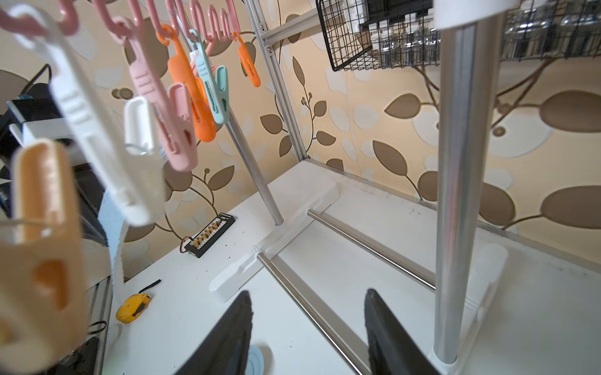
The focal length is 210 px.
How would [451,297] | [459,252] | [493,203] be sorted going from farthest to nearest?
[493,203] → [451,297] → [459,252]

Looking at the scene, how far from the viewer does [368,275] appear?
40.3 centimetres

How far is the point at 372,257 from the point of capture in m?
0.430

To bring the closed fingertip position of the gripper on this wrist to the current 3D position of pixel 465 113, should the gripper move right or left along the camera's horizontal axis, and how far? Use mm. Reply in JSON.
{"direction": "right", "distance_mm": 75}

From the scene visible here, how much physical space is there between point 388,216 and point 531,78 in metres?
0.319

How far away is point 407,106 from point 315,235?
0.339 meters

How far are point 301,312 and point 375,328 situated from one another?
0.350 meters

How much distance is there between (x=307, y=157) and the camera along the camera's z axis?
882 mm

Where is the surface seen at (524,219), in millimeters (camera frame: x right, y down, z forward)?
(376, 59, 361)

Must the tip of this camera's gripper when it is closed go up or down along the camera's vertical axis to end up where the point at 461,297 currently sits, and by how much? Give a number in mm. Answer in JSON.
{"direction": "down", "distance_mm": 34}

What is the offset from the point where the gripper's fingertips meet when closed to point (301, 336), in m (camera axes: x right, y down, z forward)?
(-0.008, 0.192, 0.262)

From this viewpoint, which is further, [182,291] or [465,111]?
[182,291]

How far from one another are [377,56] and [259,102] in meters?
0.580

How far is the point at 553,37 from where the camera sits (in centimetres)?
15.2

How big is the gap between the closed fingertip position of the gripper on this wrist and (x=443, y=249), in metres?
0.111

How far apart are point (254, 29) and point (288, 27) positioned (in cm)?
18.7

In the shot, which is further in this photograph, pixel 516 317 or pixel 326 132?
pixel 326 132

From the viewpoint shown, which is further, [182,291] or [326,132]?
[326,132]

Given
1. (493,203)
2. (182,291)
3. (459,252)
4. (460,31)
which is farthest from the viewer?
(182,291)

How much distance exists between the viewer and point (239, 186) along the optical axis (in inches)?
31.77

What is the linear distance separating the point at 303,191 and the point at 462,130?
59.7 cm

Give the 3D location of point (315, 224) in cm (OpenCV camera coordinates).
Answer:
(2.8, 10.2, 55.6)

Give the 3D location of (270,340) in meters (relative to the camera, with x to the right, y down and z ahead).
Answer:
(-0.061, 0.256, 0.368)

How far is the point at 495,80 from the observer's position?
9.2 cm

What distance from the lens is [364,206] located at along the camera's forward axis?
0.550 m

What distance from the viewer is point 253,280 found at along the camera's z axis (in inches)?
18.82

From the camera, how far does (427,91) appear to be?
0.387m
